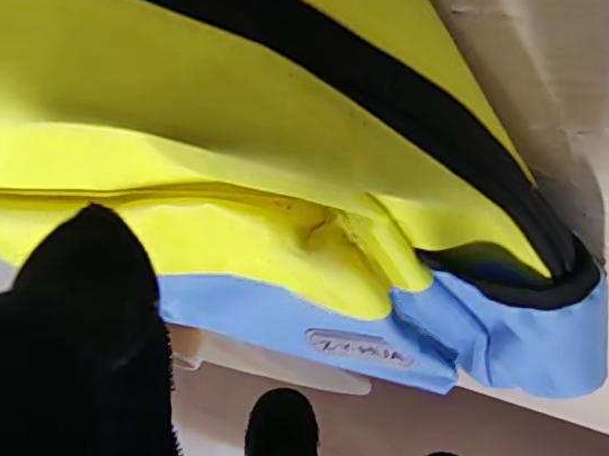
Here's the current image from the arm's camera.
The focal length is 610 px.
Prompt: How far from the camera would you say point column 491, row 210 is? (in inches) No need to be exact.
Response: 7

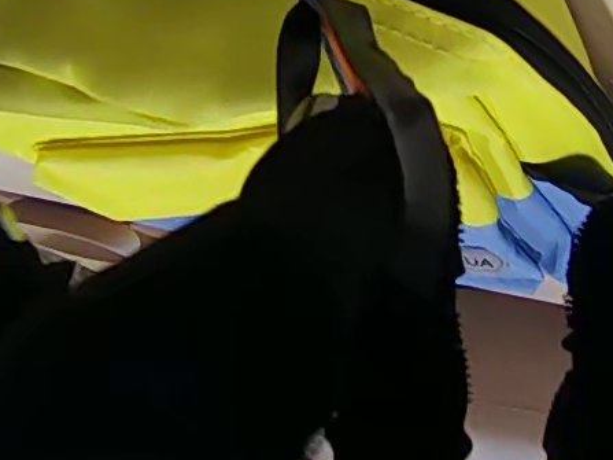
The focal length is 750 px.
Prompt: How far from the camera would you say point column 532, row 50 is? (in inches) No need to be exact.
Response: 8

